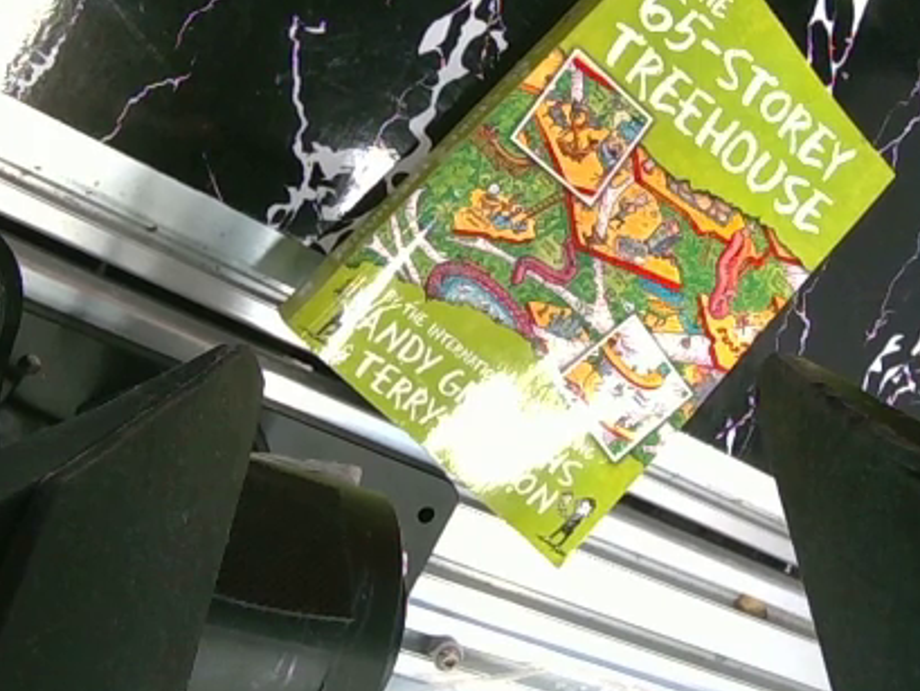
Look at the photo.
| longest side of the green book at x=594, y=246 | 194mm |
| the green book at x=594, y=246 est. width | 133mm |
